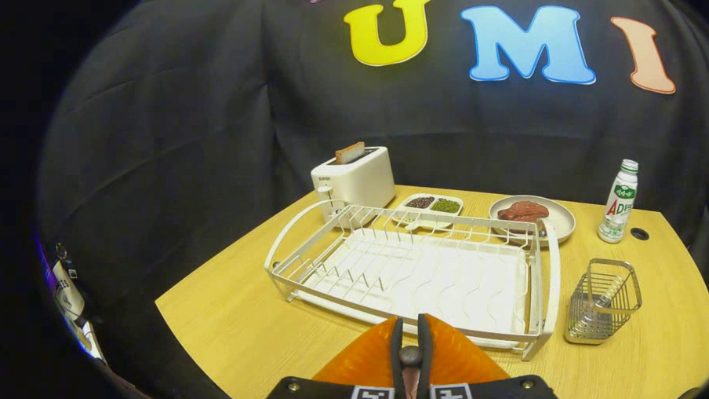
Is point column 232, row 180 farther from the camera than point column 489, row 143, or is it the other way around?
Answer: point column 232, row 180
In this picture, how far from the camera is point column 523, row 272? Use inches. A rough figure will do. Just the number.
Answer: 13
Checking: how far is point column 242, row 217 from my camera right now? Use inches. A rough figure will do. Just the number.
Answer: 39
